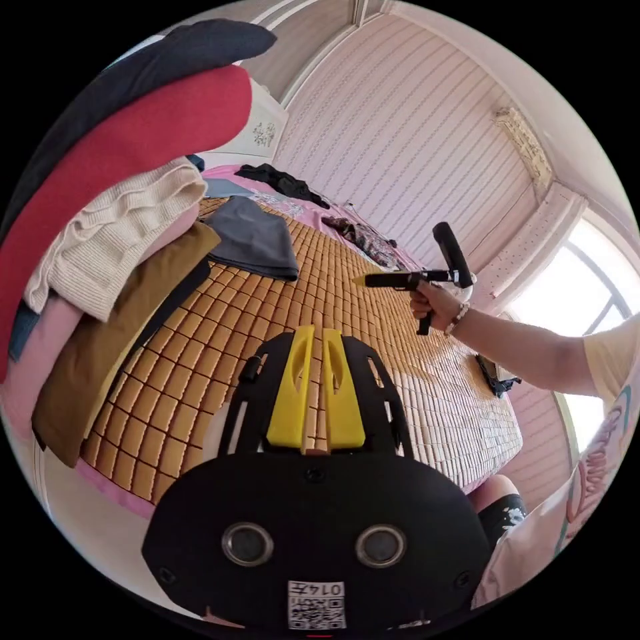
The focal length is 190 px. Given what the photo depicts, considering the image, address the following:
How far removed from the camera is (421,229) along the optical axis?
1643mm

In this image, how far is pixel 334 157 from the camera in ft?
4.009

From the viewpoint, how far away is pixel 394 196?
4.726 ft

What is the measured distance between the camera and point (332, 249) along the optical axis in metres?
0.640

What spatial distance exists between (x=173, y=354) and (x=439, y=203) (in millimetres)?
2209

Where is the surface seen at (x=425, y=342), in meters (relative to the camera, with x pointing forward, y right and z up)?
(0.587, 0.353, -0.057)

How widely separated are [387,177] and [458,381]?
1.721m

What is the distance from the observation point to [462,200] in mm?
1331

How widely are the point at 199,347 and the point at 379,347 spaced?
0.351 metres

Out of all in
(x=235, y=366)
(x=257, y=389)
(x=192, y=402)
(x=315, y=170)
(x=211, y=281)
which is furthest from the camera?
(x=315, y=170)

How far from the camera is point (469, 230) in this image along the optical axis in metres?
1.533

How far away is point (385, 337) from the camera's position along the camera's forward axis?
1.483 feet

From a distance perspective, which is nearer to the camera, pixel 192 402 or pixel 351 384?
pixel 351 384

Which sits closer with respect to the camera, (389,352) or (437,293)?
(437,293)

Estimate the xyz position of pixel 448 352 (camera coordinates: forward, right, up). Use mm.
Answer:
(651, 503, -106)

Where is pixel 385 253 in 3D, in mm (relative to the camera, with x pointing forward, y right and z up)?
(921, 333, 383)

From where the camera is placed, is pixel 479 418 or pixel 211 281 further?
pixel 479 418

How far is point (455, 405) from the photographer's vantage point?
17.10 inches

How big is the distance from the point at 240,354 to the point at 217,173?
94.7 cm

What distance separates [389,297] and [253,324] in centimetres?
51.0

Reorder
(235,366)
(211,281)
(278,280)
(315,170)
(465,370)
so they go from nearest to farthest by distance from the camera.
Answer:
1. (235,366)
2. (211,281)
3. (278,280)
4. (465,370)
5. (315,170)

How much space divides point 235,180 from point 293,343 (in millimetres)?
1002

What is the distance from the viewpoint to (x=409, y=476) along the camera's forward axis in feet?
0.141
